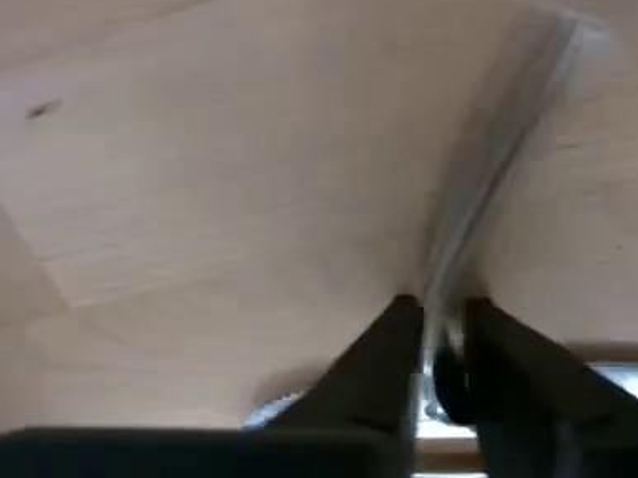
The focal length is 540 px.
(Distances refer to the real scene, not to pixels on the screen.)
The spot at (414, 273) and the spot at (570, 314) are 3.1 centimeters apart.
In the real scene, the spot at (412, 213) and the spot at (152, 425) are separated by 8.4 centimeters, point to point.
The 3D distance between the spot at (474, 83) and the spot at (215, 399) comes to 9.1 centimeters.
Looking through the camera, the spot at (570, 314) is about 9.9 centimeters away.
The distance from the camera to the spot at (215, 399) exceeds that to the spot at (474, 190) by 3.7 centimeters.
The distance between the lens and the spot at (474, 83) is 8.3 centimeters.
